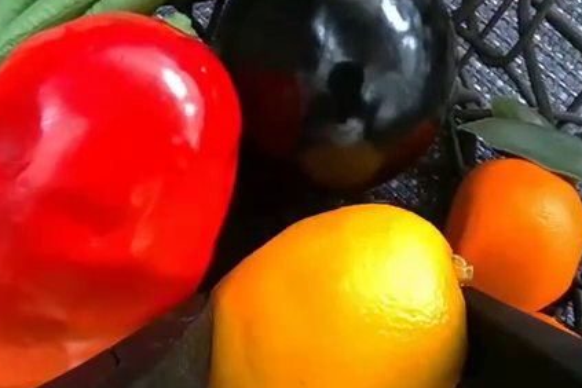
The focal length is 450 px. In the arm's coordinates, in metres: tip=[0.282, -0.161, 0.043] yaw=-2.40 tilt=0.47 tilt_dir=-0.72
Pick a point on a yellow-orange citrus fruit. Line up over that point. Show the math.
Yellow-orange citrus fruit: pixel (335, 326)
Where the gripper would land: (338, 306)
Error right in the image ≈ -0.001 m
Error up in the image ≈ -0.003 m
Image right, in the arm's axes = (cos(yaw), sin(yaw)) = (cos(-2.40), sin(-2.40)) = (-0.737, -0.675)
Image up, in the arm's axes = (-sin(yaw), cos(yaw)) = (0.675, -0.737)
Move = error right × image right + error up × image up = -0.001 × (-0.737, -0.675) + (-0.003) × (0.675, -0.737) = (-0.001, 0.003) m
Goal = tip + move = (0.282, -0.161) + (-0.001, 0.003) = (0.281, -0.158) m
Length of the move = √((-0.001)² + 0.003²) = 0.003 m
Already lined up (within 0.02 m)? 0.003 < 0.02, so yes
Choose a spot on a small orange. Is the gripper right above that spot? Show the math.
Small orange: pixel (520, 231)
Where the gripper would land: (338, 306)
Error right in the image ≈ 0.045 m
Error up in the image ≈ 0.018 m
Image right, in the arm's axes = (cos(yaw), sin(yaw)) = (cos(-2.40), sin(-2.40)) = (-0.737, -0.675)
Image up, in the arm's axes = (-sin(yaw), cos(yaw)) = (0.675, -0.737)
Move = error right × image right + error up × image up = 0.045 × (-0.737, -0.675) + 0.018 × (0.675, -0.737) = (-0.021, -0.044) m
Goal = tip + move = (0.282, -0.161) + (-0.021, -0.044) = (0.261, -0.205) m
Length of the move = √((-0.021)² + (-0.044)²) = 0.049 m
Lined up (within 0.02 m)? 0.049 ≥ 0.02, so no
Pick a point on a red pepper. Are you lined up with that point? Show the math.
Red pepper: pixel (68, 190)
Where the gripper would land: (338, 306)
Error right in the image ≈ -0.050 m
Error up in the image ≈ 0.023 m
Image right, in the arm's axes = (cos(yaw), sin(yaw)) = (cos(-2.40), sin(-2.40)) = (-0.737, -0.675)
Image up, in the arm's axes = (-sin(yaw), cos(yaw)) = (0.675, -0.737)
Move = error right × image right + error up × image up = -0.050 × (-0.737, -0.675) + 0.023 × (0.675, -0.737) = (0.052, 0.017) m
Goal = tip + move = (0.282, -0.161) + (0.052, 0.017) = (0.334, -0.144) m
Length of the move = √(0.052² + 0.017²) = 0.055 m
Lined up (within 0.02 m)? 0.055 ≥ 0.02, so no
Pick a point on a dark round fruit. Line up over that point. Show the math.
Dark round fruit: pixel (335, 73)
Where the gripper would land: (338, 306)
Error right in the image ≈ -0.001 m
Error up in the image ≈ 0.050 m
Image right, in the arm's axes = (cos(yaw), sin(yaw)) = (cos(-2.40), sin(-2.40)) = (-0.737, -0.675)
Image up, in the arm's axes = (-sin(yaw), cos(yaw)) = (0.675, -0.737)
Move = error right × image right + error up × image up = -0.001 × (-0.737, -0.675) + 0.050 × (0.675, -0.737) = (0.034, -0.036) m
Goal = tip + move = (0.282, -0.161) + (0.034, -0.036) = (0.316, -0.197) m
Length of the move = √(0.034² + (-0.036)²) = 0.050 m
Already lined up (within 0.02 m)? 0.050 ≥ 0.02, so no
